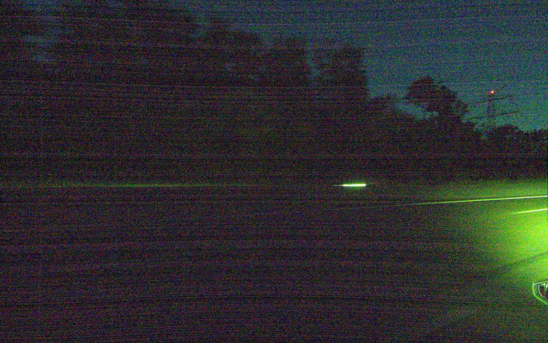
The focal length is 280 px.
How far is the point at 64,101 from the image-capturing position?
119 feet

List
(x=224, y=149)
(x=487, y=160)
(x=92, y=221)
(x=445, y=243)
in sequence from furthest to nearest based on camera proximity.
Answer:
(x=487, y=160)
(x=224, y=149)
(x=92, y=221)
(x=445, y=243)

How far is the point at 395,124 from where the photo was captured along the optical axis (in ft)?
154

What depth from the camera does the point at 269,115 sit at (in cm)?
3552

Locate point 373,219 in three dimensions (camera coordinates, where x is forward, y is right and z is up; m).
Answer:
(9.39, 3.26, -1.47)

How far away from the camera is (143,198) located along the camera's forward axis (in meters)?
9.03

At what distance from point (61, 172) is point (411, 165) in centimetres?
5201

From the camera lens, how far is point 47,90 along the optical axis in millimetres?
37212

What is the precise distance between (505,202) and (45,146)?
37.1m

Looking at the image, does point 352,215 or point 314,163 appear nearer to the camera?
point 352,215

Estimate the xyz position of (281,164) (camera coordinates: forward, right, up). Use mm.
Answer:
(39283, 770, 1241)

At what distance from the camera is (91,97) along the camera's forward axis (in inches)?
1592

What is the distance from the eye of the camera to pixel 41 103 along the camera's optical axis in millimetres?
41796

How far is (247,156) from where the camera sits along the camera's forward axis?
36.4m

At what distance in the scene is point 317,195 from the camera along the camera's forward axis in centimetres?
1271

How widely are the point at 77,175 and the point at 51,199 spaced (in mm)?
23498

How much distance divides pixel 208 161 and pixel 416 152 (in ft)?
117

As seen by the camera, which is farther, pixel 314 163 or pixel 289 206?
pixel 314 163

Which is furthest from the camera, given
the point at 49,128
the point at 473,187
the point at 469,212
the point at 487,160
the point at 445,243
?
the point at 487,160

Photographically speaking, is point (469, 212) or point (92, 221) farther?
point (469, 212)

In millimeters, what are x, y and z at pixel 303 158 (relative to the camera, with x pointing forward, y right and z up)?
(41119, 4046, 2102)

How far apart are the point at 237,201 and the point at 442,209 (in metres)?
8.91

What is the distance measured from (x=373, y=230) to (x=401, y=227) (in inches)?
44.9
